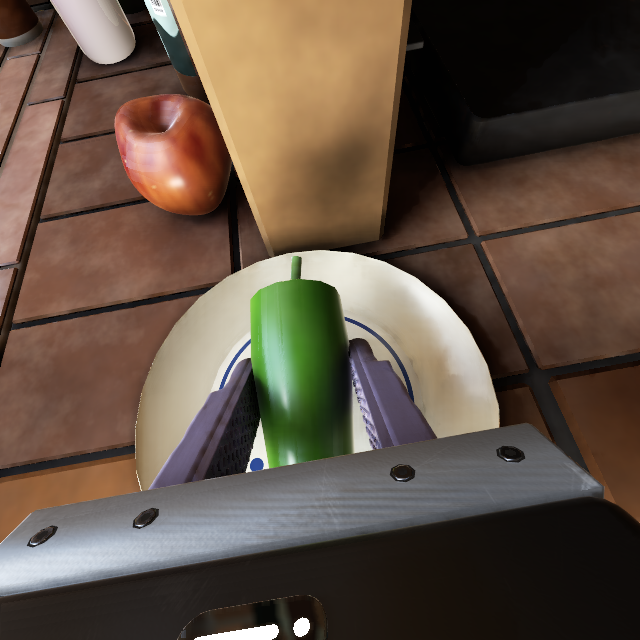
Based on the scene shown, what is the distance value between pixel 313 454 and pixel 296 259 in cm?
10.3

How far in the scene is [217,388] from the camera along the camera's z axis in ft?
0.759

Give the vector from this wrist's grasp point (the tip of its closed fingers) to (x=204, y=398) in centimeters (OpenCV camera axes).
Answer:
(-7.2, 2.7, 4.5)

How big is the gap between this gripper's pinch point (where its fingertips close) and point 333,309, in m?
0.040

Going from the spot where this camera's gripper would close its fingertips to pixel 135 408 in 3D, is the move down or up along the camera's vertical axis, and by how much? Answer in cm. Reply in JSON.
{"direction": "down", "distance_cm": 3.6}

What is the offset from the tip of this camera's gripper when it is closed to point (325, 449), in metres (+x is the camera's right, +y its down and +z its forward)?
(0.010, 0.027, -0.046)

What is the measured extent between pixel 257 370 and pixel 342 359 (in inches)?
1.59

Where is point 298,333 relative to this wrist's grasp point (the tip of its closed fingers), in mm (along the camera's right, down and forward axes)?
(-2, -21, -34)

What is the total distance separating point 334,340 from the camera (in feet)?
0.511

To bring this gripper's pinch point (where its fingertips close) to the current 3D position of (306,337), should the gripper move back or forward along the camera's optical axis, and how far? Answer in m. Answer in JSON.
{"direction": "back", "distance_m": 0.034}

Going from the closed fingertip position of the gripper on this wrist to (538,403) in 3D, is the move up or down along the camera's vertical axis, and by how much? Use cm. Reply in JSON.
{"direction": "down", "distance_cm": 2.7}

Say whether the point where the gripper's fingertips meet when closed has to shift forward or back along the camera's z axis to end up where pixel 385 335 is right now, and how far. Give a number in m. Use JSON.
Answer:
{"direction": "forward", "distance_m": 0.053}

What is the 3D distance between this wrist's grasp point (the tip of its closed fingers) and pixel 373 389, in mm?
70

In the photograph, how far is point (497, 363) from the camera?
22.5cm

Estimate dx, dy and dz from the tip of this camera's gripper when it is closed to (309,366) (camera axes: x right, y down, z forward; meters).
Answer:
(0.003, -0.006, -0.038)

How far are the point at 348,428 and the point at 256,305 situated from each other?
74 mm

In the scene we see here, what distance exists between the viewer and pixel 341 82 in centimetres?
15.5

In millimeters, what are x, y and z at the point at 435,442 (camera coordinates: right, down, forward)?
(24, 26, 70)

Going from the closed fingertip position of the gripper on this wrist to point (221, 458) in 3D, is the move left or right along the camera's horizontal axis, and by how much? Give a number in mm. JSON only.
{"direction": "left", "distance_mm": 23}

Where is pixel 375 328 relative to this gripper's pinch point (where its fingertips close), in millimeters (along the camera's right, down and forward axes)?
(48, -21, 56)
